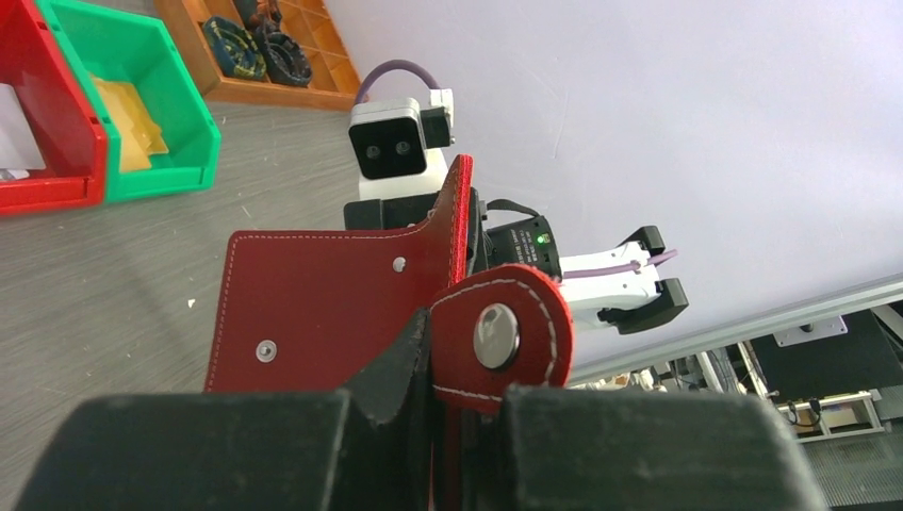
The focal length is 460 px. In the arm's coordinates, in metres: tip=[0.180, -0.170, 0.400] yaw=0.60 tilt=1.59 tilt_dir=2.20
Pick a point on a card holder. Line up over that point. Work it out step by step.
Card holder: pixel (319, 309)
Going straight down, the gripper lands at: (12, 504)
Offset right in the picture ≈ -0.008 m (as if seen from straight overhead; perspective puts the point's pixel right of the landing spot)
Offset up in the picture ≈ 0.021 m
Picture right, in the arm's axes = (cos(yaw), sin(yaw)) = (cos(0.60), sin(0.60)) = (0.825, 0.565)
Picture up, in the arm's axes = (-sin(yaw), cos(yaw)) = (-0.565, 0.825)
Move = offset right × picture right + offset up × picture up = -0.008 × (0.825, 0.565) + 0.021 × (-0.565, 0.825) = (-0.018, 0.013) m
Target = tip + move = (0.180, -0.170) + (-0.018, 0.013) = (0.162, -0.157) m
Length of the move = √((-0.018)² + 0.013²) = 0.022 m
Lined up before moving (within 0.02 m)? 0.022 ≥ 0.02, so no
